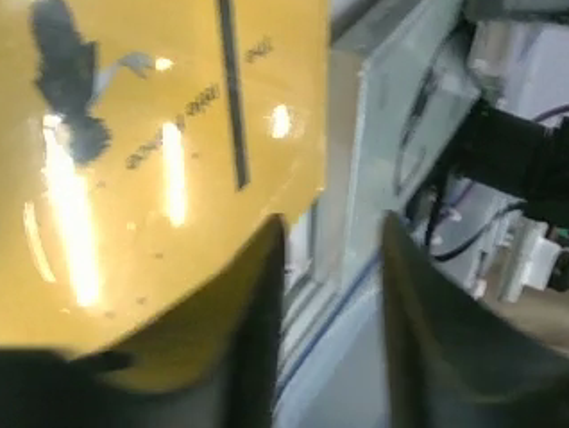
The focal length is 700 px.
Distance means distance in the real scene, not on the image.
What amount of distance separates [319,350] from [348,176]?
0.163 metres

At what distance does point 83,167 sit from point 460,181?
497mm

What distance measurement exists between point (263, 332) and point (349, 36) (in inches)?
7.77

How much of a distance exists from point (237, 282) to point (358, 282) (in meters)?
0.368

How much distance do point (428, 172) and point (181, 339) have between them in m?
0.418

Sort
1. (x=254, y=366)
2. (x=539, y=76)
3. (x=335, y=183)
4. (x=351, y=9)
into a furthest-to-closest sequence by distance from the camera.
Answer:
1. (x=539, y=76)
2. (x=335, y=183)
3. (x=351, y=9)
4. (x=254, y=366)

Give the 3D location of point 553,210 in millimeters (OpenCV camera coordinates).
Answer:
(200, -2, 509)

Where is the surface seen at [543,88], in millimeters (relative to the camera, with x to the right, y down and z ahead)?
(321, -154, 836)

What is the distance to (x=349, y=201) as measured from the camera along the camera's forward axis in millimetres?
335

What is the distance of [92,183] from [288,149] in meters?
0.107

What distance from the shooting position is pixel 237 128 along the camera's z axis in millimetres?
220

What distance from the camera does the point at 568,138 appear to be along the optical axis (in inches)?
20.01

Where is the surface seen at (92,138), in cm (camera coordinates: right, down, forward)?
(-4.4, -1.7, 16.2)

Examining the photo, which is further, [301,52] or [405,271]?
[301,52]

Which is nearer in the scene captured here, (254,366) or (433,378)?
(433,378)

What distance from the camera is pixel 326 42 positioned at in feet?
0.834

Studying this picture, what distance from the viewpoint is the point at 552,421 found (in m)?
0.041

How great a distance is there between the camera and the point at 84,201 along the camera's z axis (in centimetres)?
17.0

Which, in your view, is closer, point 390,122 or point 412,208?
point 390,122

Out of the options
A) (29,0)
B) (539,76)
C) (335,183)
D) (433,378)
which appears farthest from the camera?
(539,76)

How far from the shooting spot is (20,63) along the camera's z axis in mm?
136

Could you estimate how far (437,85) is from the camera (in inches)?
15.16

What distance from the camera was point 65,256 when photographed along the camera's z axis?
0.173 metres
